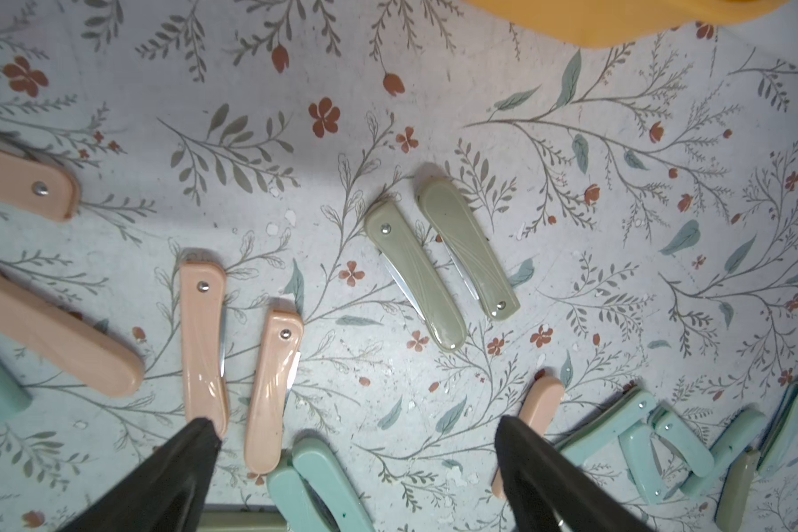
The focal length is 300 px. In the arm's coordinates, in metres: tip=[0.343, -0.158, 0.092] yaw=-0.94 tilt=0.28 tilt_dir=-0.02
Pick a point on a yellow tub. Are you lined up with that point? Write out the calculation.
Yellow tub: pixel (587, 23)
Spot straight below the gripper: (338, 316)
Error right in the image ~ 0.114 m
Error up in the image ~ 0.138 m
Image right, in the arm's axes = (cos(yaw), sin(yaw)) = (cos(-0.94), sin(-0.94)) = (0.590, -0.808)
Image up, in the arm's axes = (-sin(yaw), cos(yaw)) = (0.808, 0.590)
Move = error right * image right + error up * image up = 0.114 * (0.590, -0.808) + 0.138 * (0.808, 0.590) = (0.179, -0.011) m
New position = tip + move = (0.343, -0.158) + (0.179, -0.011) = (0.522, -0.169) m
Length of the move = sqrt(0.179**2 + (-0.011)**2) = 0.179 m
Lined up (within 0.02 m)? 0.179 >= 0.02, so no
